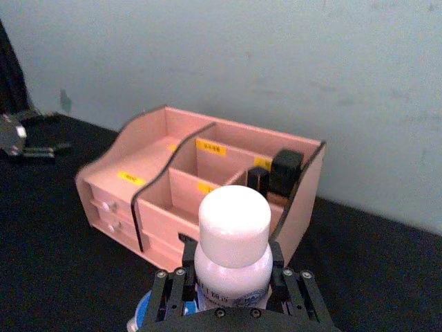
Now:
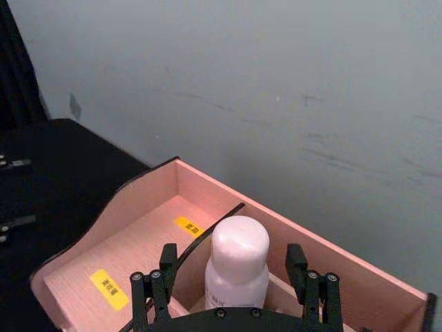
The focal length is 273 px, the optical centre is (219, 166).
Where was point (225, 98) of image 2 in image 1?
[196, 66]
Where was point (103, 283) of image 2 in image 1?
[126, 177]
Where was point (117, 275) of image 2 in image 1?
[134, 173]
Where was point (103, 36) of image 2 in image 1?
[95, 33]
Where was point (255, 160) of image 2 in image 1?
[221, 109]
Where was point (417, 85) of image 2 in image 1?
[307, 35]
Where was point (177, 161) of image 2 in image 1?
[165, 108]
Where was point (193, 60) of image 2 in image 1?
[170, 41]
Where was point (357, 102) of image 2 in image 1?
[279, 52]
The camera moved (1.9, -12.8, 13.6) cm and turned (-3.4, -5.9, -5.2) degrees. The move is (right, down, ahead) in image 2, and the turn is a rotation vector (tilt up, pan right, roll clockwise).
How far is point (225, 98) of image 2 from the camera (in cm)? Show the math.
Match in image 1: (196, 66)
Lens distortion: small
Without the rotation = (196, 66) rotated by (3.4, 5.9, 5.2) degrees = (234, 47)
Shift in y = 47 − 98 = -51 px
Pixels from centre = 47 − 166 = -119 px
Depth = (focal length × move down − pixels from centre × move ahead) / shift = (273 × (-12.8) − (-119) × 13.6) / (-51) = (-3494.4 − (-1618.4)) / (-51) = -1876 / (-51) = 36.8 cm
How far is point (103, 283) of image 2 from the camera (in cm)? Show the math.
Match in image 1: (126, 177)
Lens distortion: small
Without the rotation = (126, 177) rotated by (3.4, 5.9, 5.2) degrees = (157, 154)
Shift in y = 154 − 283 = -129 px
Pixels from centre = 154 − 166 = -12 px
Depth = (focal length × move down − pixels from centre × move ahead) / shift = (273 × (-12.8) − (-12) × 13.6) / (-129) = (-3494.4 − (-163.2)) / (-129) = -3331.2 / (-129) = 25.8 cm
